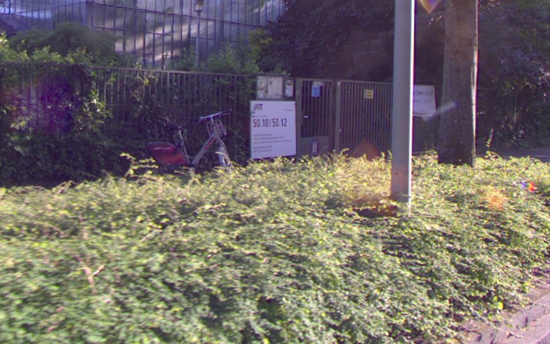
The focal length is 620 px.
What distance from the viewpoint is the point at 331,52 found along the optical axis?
17.3m

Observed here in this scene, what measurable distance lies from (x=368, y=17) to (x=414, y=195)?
11204 mm

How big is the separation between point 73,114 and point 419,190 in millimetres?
4520

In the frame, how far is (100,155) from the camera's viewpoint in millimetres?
8540

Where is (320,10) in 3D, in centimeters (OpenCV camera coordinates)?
(119, -409, 1653)

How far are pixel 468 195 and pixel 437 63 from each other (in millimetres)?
11545

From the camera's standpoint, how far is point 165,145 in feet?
28.6

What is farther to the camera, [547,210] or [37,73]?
[37,73]

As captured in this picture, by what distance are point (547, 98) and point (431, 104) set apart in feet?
27.2

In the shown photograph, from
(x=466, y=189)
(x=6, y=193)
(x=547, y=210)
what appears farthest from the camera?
(x=6, y=193)

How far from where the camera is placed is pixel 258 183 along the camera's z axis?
5220 mm

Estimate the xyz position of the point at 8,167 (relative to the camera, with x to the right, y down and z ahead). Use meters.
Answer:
(-3.26, -0.02, 7.24)

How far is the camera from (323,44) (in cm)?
1732

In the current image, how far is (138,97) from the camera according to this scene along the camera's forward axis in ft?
29.4

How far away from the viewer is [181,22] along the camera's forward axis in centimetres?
3060

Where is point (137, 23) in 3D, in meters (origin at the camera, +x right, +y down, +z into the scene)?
(-6.49, -6.80, 28.69)

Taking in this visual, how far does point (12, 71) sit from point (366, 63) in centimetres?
1139

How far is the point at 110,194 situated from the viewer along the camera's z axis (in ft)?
26.8

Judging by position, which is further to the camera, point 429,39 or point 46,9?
point 46,9

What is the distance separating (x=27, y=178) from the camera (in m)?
7.64

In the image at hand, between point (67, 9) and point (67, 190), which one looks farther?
point (67, 9)

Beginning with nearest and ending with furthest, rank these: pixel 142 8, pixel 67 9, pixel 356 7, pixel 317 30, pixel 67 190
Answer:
pixel 67 190 → pixel 356 7 → pixel 317 30 → pixel 67 9 → pixel 142 8

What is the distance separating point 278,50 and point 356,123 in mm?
3134
